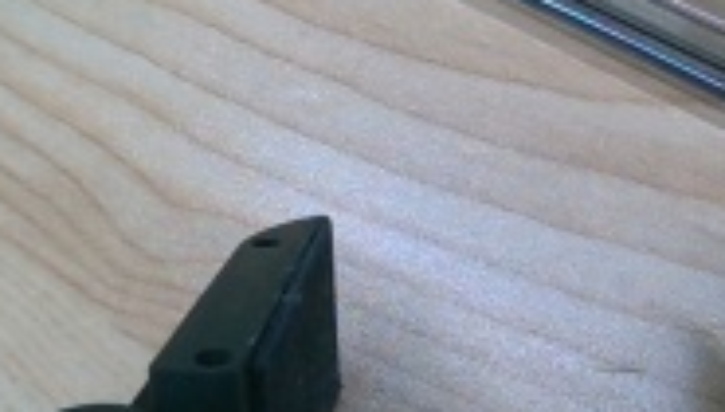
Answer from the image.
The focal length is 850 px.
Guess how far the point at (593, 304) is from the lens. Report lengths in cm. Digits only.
10.9
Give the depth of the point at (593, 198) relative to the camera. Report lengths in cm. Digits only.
11.8
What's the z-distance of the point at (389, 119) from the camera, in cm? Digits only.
12.9
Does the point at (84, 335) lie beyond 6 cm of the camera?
Yes.
